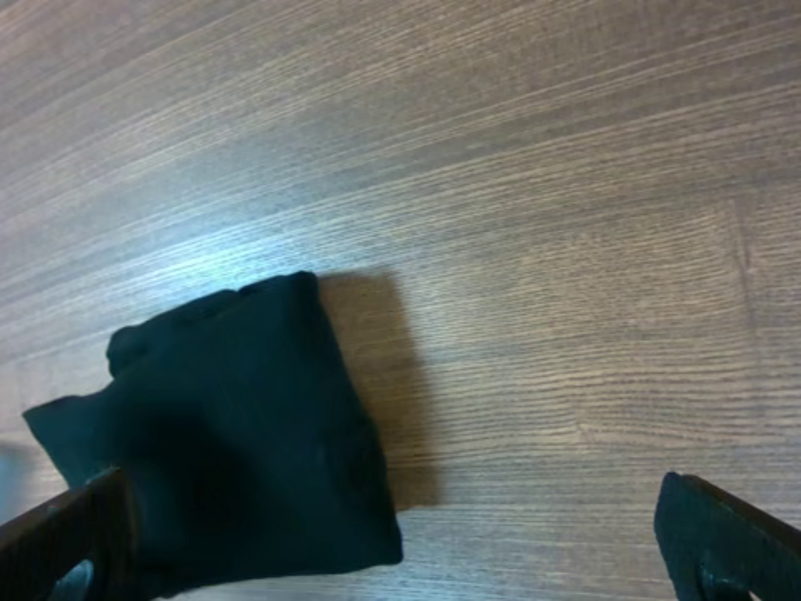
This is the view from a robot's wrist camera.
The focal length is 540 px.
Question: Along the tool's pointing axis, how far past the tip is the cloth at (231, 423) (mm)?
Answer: 154 mm.

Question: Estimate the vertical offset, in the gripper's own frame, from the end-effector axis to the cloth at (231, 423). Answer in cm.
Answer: 10.3 cm down.

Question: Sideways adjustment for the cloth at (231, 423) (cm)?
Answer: 9.3 cm left.

